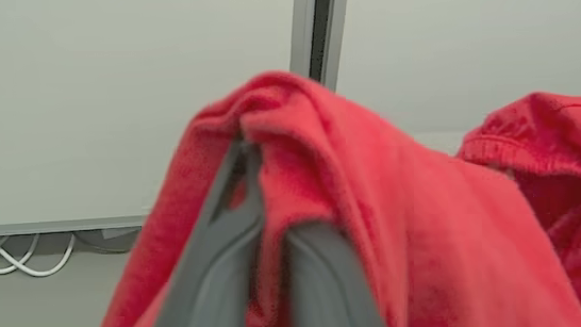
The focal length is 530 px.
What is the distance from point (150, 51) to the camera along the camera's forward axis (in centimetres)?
69.0

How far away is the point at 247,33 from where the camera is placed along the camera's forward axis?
703 mm

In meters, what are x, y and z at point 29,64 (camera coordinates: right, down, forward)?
(-0.345, -0.130, 0.666)

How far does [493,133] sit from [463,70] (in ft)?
1.774

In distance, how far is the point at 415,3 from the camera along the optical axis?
72.6cm

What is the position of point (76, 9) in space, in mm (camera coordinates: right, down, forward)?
(-275, -196, 642)

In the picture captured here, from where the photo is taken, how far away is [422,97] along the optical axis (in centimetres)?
80.9

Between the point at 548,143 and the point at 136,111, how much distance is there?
575 millimetres

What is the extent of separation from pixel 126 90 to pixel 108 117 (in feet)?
0.164

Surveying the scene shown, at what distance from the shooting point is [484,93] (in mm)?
825

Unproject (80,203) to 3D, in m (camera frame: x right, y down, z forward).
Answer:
(-0.321, 0.061, 0.790)

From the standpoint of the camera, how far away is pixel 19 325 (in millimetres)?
730

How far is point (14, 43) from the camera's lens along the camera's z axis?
650 millimetres

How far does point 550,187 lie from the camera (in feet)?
0.951

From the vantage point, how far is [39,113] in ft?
2.309

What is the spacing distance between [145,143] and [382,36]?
1.240ft
